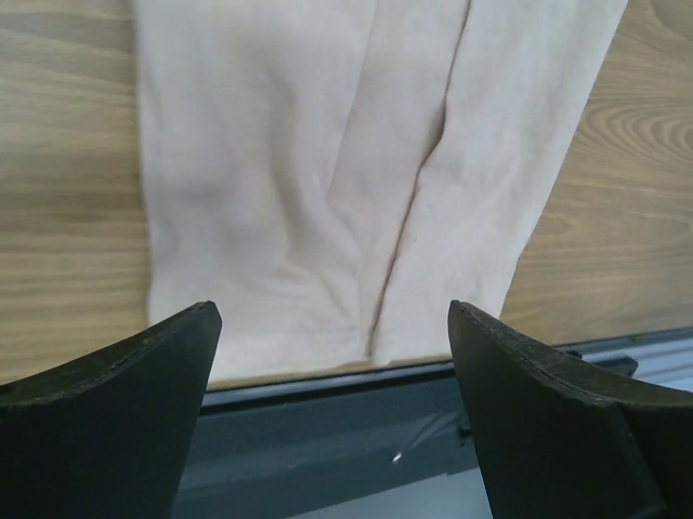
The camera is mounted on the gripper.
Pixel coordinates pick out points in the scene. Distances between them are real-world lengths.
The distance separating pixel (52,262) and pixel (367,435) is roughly 24.1 cm.
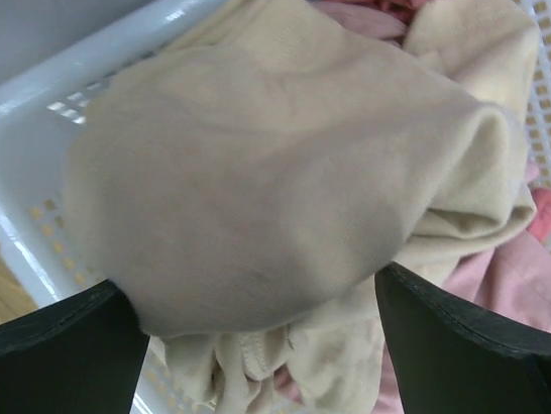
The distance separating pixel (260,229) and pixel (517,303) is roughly 20.6 cm.
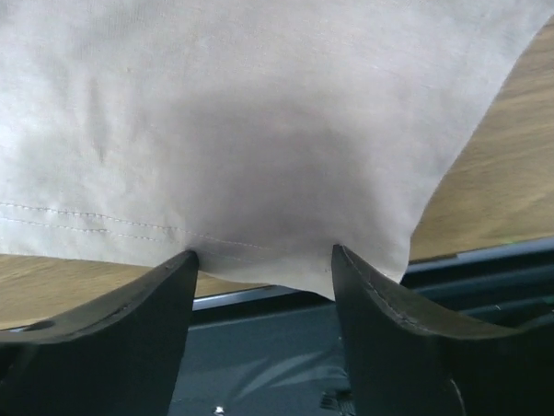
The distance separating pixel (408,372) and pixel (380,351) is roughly 1.6 cm.
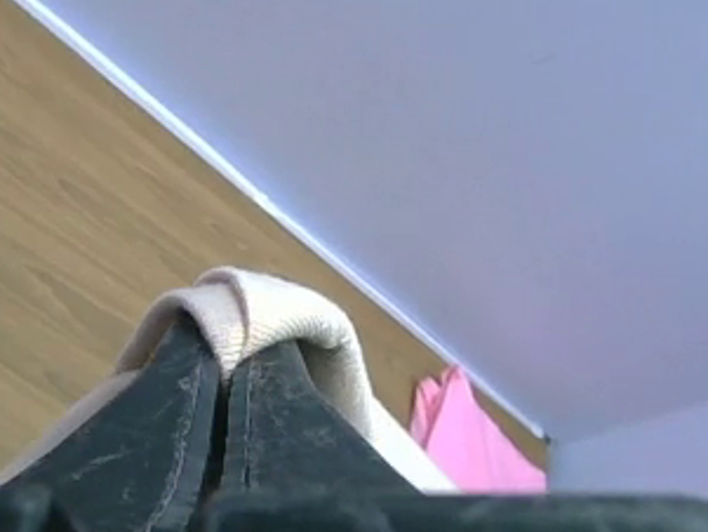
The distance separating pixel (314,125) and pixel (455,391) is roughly 35.2 cm.
